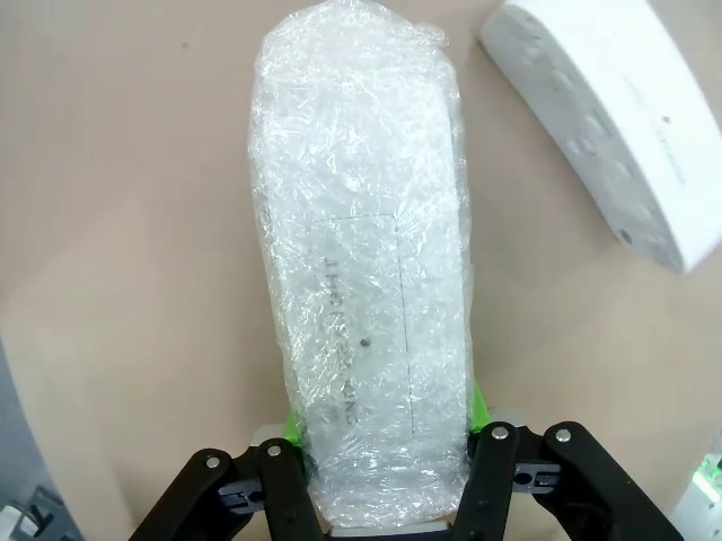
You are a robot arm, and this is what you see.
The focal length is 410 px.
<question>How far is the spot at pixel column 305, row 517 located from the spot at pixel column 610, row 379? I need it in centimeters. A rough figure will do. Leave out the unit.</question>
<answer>22</answer>
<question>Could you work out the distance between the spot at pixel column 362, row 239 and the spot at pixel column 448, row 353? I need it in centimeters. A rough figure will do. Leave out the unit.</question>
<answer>4</answer>
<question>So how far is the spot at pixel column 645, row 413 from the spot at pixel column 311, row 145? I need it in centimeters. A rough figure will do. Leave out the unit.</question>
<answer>28</answer>
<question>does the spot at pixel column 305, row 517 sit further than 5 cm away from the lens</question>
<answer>Yes.</answer>
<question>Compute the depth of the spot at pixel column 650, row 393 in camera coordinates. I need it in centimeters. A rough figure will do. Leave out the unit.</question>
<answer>22</answer>
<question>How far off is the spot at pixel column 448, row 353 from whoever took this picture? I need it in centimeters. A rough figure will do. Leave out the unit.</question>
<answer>10</answer>
